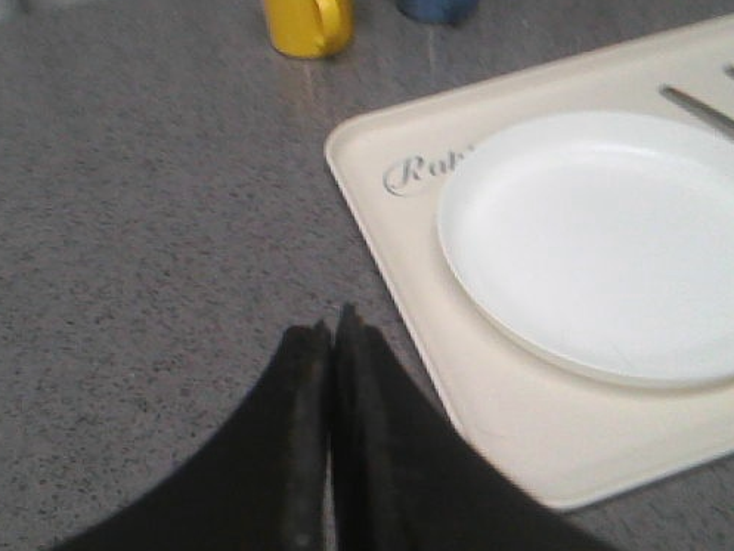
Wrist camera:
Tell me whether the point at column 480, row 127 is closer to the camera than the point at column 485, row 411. No.
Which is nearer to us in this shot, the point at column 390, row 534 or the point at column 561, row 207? The point at column 390, row 534.
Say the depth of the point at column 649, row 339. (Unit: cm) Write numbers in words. Thirty-five centimetres.
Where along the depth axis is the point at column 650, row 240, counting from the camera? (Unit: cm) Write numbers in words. Thirty-nine centimetres.
